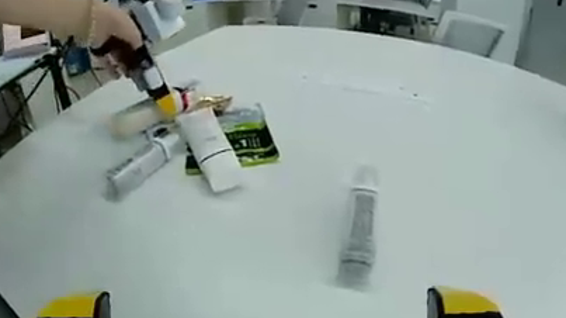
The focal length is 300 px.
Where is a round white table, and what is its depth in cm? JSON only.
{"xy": [496, 175], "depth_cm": 32.3}
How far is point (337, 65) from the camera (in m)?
0.671
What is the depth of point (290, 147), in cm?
39.4
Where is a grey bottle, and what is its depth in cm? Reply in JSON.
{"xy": [356, 225], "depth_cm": 24.1}
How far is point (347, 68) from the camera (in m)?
0.654
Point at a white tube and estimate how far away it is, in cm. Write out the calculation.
Position in the image: (212, 155)
Opposite edges: (196, 158), (227, 142)
Span in the image = sqrt((227 - 196)^2 + (158 - 142)^2) = 35 px
Real span: about 4.1 cm
Depth = focal length * real span / span in the image = 300 * 4.1 / 35 = 35.1 cm
